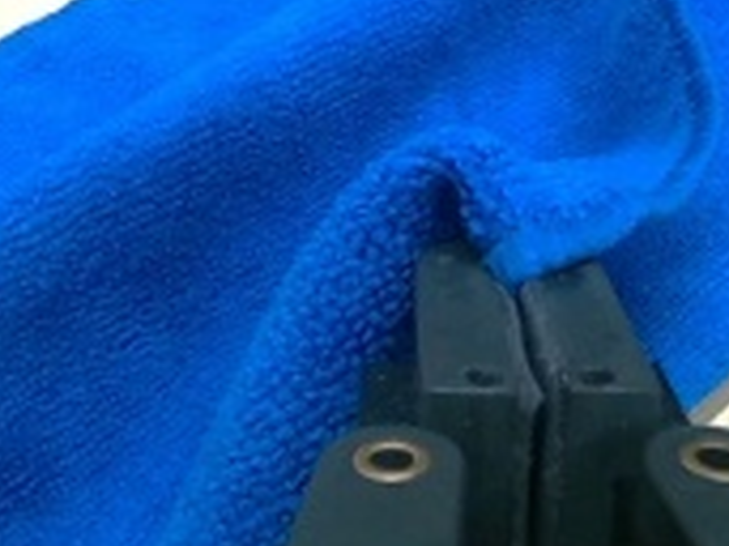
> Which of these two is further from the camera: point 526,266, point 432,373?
Point 526,266
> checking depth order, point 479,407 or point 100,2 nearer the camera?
Point 479,407
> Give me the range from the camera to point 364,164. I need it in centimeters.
18.1 cm
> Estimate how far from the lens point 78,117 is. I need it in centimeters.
19.9 cm
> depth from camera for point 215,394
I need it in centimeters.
16.0 cm
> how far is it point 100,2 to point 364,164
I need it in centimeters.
8.4 cm
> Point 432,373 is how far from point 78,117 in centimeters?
14.2 cm
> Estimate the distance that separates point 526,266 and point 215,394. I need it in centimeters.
7.6 cm
